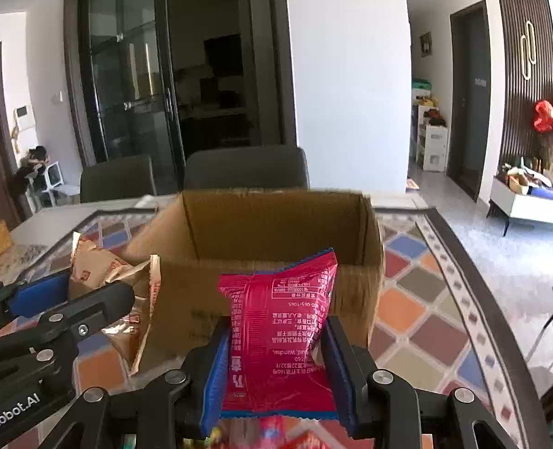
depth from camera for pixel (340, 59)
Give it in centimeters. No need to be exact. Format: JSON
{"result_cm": 118}

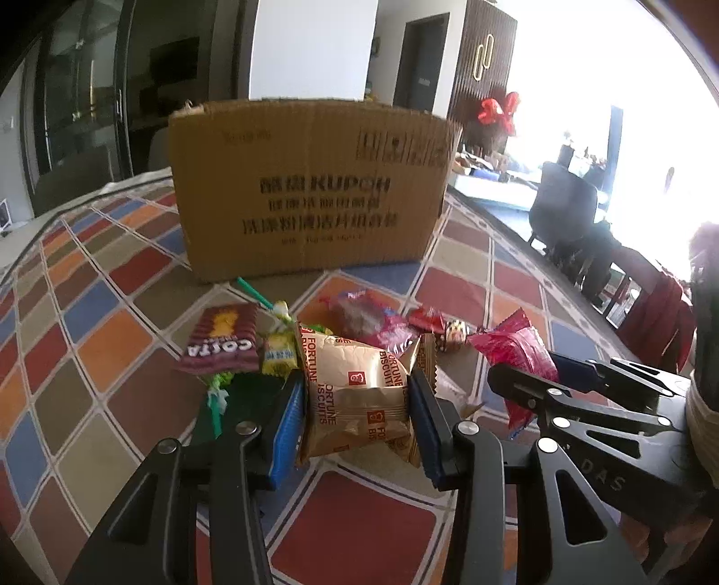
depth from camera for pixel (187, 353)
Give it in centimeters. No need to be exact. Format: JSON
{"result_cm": 13}

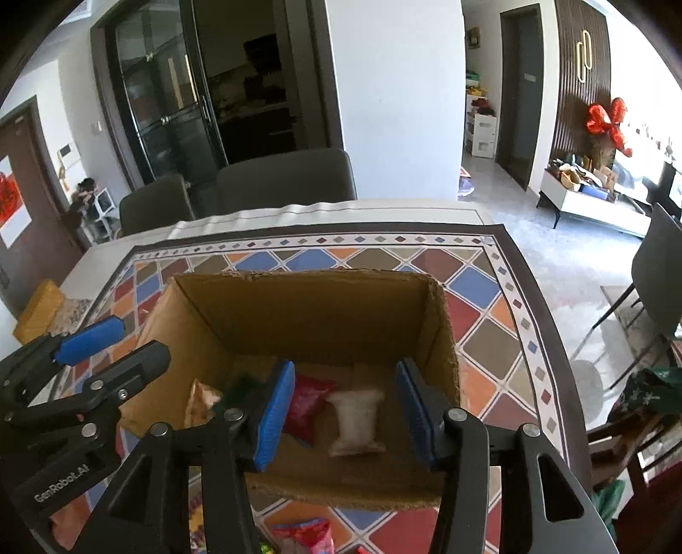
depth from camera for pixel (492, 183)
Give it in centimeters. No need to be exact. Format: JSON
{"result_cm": 217}

